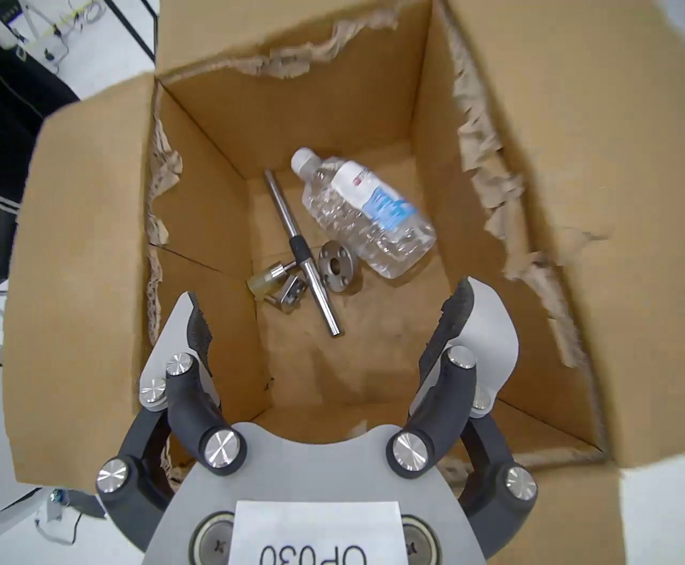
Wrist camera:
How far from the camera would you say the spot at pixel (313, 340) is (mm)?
Approx. 285 millimetres
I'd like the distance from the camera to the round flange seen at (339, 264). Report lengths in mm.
Approx. 285 millimetres
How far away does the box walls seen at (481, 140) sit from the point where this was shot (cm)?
Approx. 15 centimetres
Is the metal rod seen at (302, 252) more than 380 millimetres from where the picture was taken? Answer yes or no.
No
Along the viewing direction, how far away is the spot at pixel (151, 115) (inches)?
Approx. 8 inches
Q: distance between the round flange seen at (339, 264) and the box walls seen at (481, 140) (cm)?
Approx. 17 centimetres
